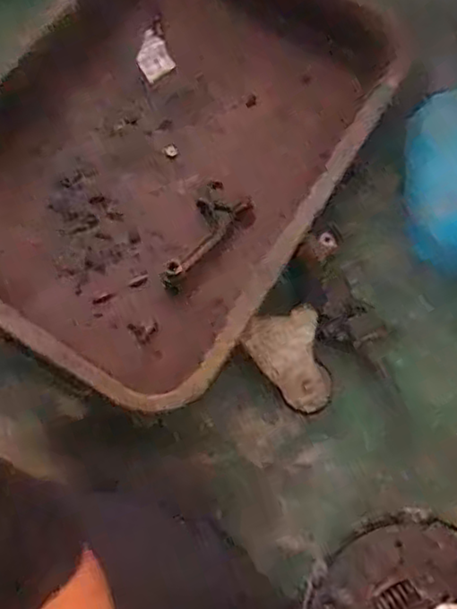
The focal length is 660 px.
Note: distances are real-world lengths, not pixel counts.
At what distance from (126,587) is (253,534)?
0.485 feet

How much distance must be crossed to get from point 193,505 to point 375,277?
0.348 m

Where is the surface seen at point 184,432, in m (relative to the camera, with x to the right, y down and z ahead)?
(-0.052, 0.144, 0.779)

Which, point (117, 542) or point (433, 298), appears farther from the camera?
point (433, 298)

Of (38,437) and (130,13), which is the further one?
(130,13)

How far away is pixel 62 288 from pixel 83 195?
0.127m

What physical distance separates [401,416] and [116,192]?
442mm

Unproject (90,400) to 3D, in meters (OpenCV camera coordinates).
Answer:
(-0.158, 0.108, 0.762)

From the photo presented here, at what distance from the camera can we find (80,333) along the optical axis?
2.628ft

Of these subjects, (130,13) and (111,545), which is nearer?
(111,545)

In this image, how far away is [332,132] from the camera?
828mm

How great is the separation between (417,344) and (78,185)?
1.537 feet

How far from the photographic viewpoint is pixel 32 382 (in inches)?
29.31

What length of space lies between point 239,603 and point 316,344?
288 millimetres

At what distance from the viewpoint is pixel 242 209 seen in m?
0.849

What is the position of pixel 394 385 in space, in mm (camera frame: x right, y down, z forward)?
(193, 92, 805)

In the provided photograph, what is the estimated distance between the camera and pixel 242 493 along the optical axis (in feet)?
2.555

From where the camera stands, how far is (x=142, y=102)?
0.897 meters

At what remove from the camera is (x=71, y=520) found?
0.760 m

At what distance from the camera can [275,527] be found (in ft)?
2.524

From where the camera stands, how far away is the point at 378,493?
29.95 inches
